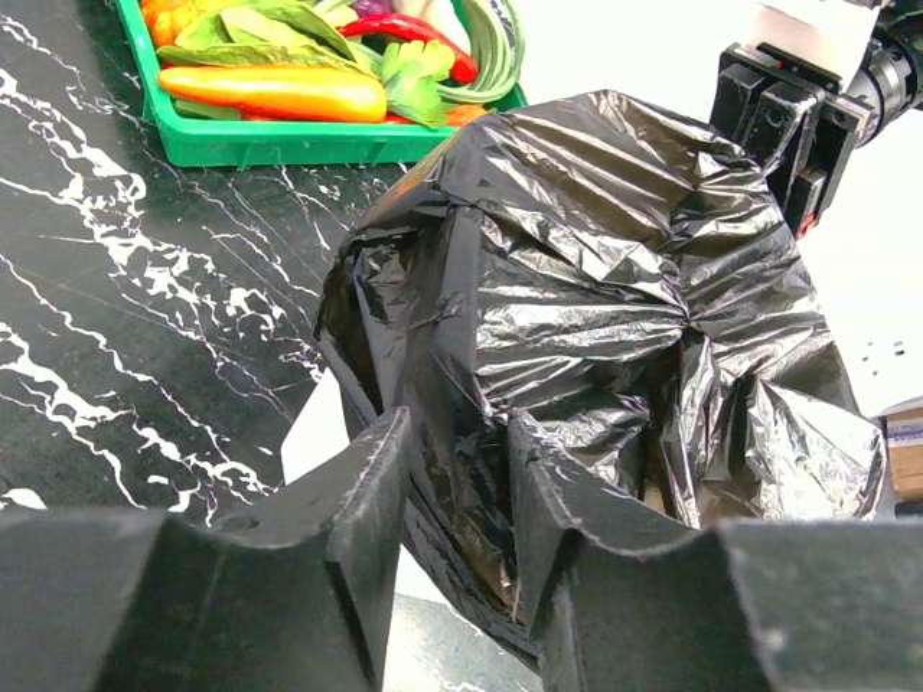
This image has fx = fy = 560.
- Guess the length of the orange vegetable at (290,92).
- 7 inches
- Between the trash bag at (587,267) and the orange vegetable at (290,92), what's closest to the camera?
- the trash bag
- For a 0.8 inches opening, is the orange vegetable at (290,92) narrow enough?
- no
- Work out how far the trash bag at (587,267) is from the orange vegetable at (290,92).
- 14 inches
